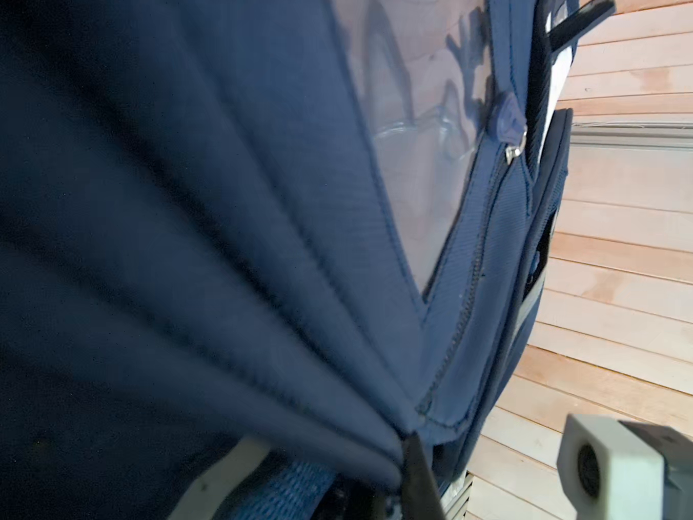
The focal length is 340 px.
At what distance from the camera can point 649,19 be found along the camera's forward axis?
44.0cm

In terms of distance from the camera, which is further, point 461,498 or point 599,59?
point 461,498

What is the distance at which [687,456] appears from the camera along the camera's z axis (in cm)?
10.7

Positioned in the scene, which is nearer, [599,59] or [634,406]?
[599,59]

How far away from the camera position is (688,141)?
584 mm

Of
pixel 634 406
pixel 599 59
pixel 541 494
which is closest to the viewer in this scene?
pixel 599 59

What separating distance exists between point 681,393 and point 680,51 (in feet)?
1.787

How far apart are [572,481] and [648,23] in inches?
24.60

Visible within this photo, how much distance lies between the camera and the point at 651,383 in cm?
57.7

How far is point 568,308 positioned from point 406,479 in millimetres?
756

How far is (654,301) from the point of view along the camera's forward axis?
59.3cm

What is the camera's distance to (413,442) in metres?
0.086

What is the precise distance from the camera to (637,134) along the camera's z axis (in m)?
0.636

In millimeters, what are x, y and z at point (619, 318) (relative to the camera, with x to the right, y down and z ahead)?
(547, 110, 621)

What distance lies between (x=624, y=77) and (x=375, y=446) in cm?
75.5

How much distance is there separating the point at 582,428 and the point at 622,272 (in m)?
0.687

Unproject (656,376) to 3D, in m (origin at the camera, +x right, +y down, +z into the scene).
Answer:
(0.582, 0.205, 0.574)

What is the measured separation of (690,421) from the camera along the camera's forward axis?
1.762 feet

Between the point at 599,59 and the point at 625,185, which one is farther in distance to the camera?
the point at 625,185

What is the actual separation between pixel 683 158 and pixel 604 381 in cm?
44.6

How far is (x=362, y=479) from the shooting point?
2.98 inches

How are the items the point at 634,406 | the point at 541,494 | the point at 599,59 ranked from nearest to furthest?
1. the point at 599,59
2. the point at 634,406
3. the point at 541,494

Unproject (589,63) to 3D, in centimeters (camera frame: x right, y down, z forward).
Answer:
(42.6, -32.1, 54.4)
